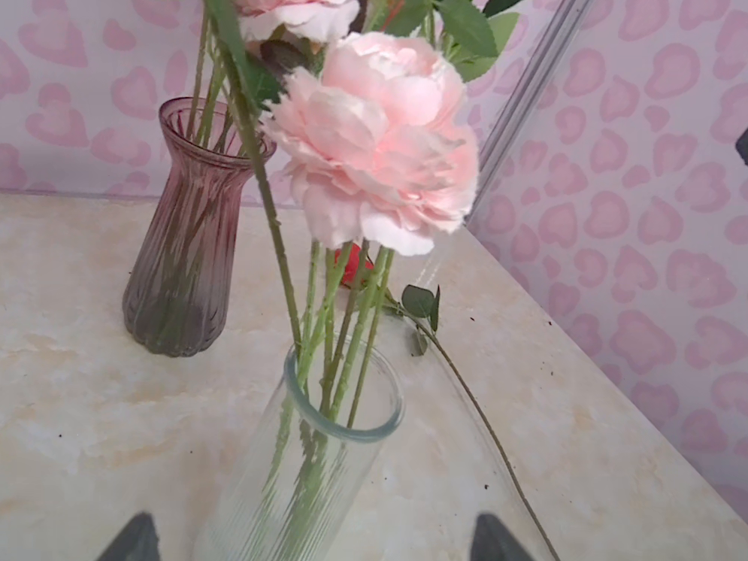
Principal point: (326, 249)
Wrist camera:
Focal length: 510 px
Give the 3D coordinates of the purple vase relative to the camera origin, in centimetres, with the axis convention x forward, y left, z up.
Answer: (45.8, 12.1, -3.7)
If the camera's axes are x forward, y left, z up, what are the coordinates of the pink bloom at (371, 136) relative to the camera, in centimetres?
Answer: (14.4, -1.7, 3.1)
